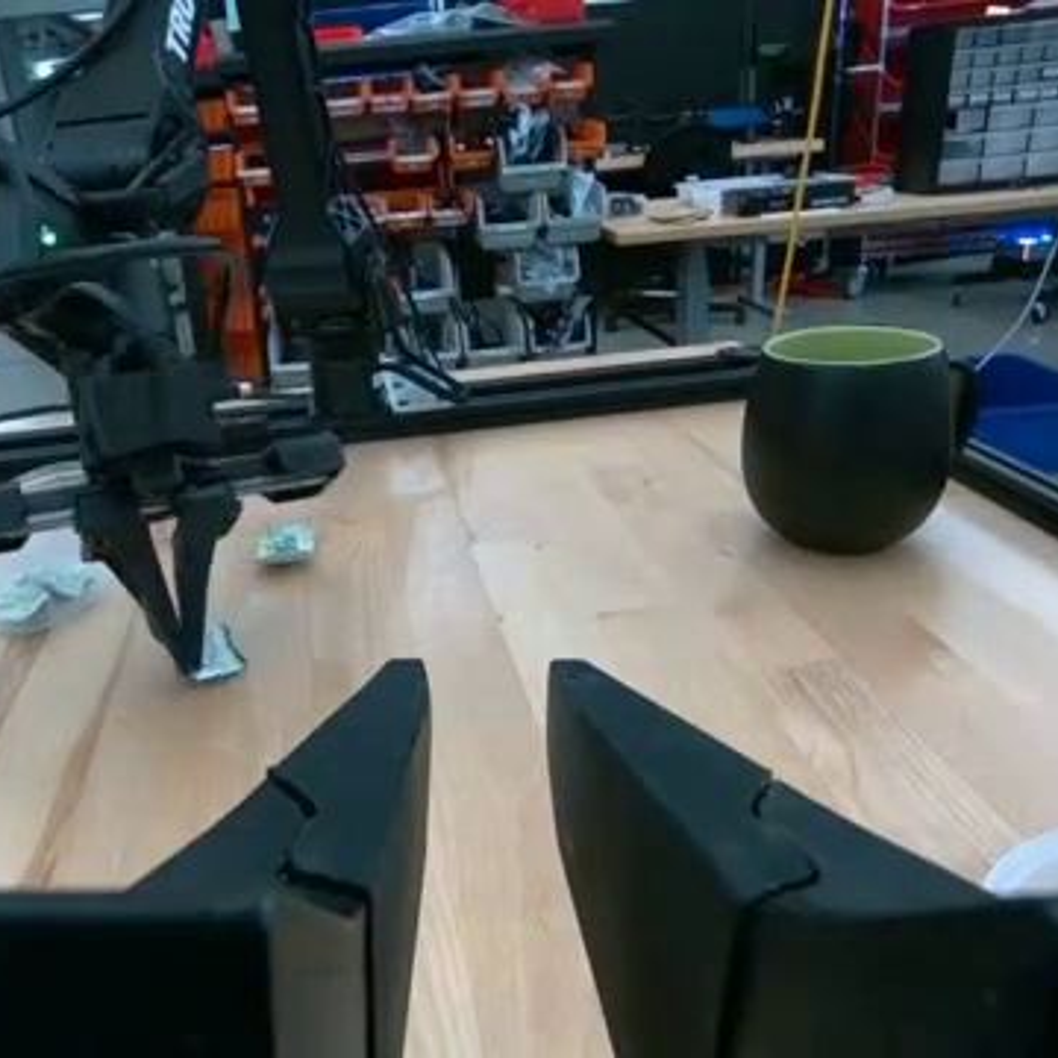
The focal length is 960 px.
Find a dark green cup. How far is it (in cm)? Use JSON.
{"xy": [865, 401], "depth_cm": 45.6}
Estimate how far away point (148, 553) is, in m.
0.429
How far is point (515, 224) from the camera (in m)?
2.277
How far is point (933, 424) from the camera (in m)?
0.464
